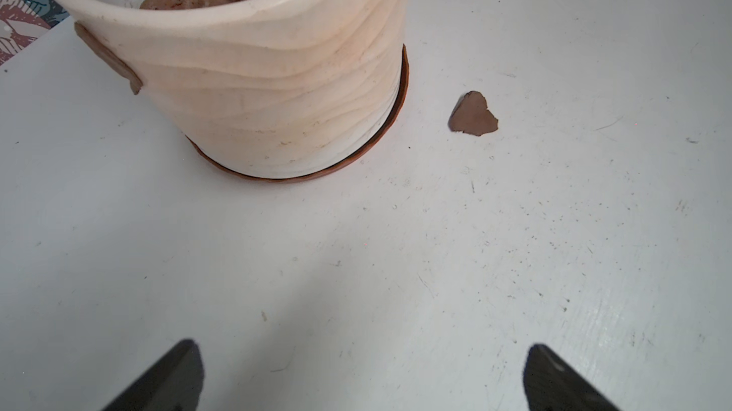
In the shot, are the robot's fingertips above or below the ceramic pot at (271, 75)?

Below

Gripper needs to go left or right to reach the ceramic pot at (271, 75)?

left

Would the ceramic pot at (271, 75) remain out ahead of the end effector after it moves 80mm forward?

Yep

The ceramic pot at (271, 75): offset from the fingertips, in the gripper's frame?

Left 44mm, up 50mm and forward 101mm

